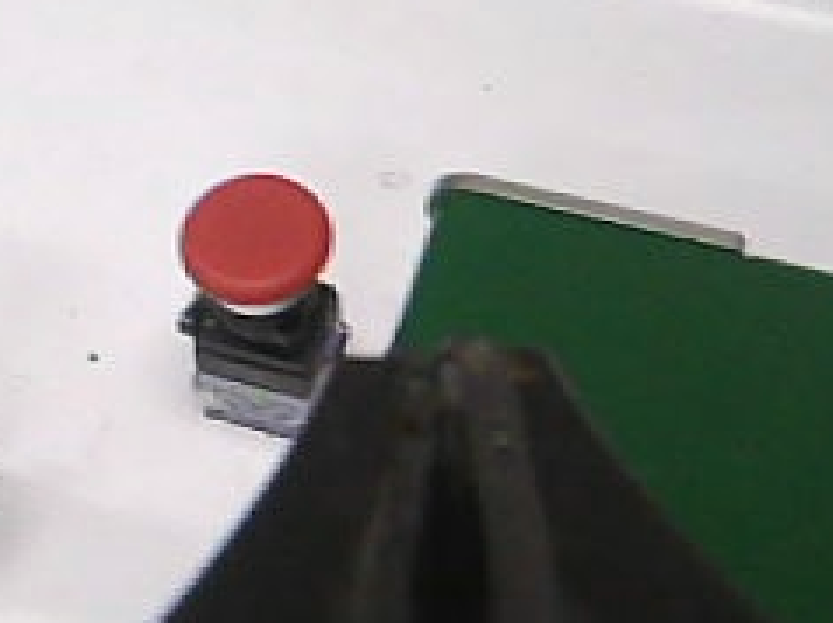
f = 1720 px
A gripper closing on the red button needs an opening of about 1.4 inches.
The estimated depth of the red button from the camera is 16.8 inches.
